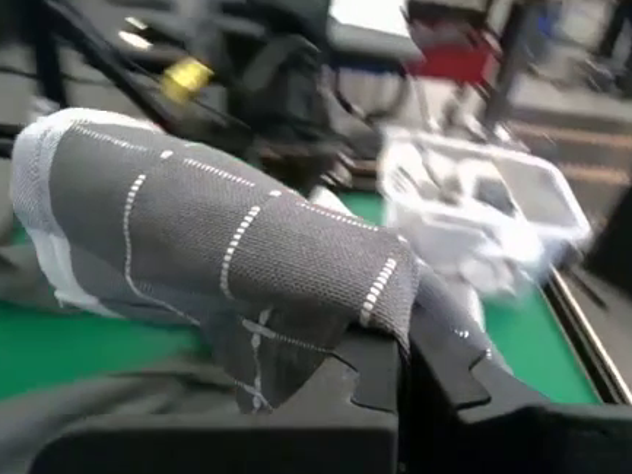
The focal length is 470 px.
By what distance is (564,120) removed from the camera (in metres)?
3.749

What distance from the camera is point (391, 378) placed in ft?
0.223

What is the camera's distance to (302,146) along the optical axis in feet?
1.375

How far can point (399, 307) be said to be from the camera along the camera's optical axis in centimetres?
9.3

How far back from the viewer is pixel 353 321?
0.296 ft

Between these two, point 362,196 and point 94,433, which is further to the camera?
point 362,196

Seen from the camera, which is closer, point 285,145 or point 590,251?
point 285,145

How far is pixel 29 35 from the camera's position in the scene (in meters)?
0.655

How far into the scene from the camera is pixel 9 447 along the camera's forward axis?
387 mm

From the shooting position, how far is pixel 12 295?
0.529 meters

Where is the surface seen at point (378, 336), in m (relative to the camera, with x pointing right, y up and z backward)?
(0.011, -0.018, -0.083)

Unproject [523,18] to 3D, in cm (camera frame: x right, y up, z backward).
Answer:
(127.4, 134.4, -280.7)

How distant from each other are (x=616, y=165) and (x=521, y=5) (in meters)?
1.327

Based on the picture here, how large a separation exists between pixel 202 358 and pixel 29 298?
7.77 inches

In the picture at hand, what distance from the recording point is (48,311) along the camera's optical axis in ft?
1.755

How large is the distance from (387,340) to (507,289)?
0.593 m

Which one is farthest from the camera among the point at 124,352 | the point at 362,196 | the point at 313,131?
the point at 362,196

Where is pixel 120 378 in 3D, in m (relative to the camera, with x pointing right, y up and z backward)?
(-0.175, -0.128, -0.439)

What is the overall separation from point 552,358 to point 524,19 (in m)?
2.849

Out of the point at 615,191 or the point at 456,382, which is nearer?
the point at 456,382

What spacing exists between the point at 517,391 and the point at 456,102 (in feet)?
10.984

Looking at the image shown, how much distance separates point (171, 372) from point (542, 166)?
1.768ft

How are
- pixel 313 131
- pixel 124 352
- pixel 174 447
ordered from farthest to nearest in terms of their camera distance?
1. pixel 124 352
2. pixel 313 131
3. pixel 174 447
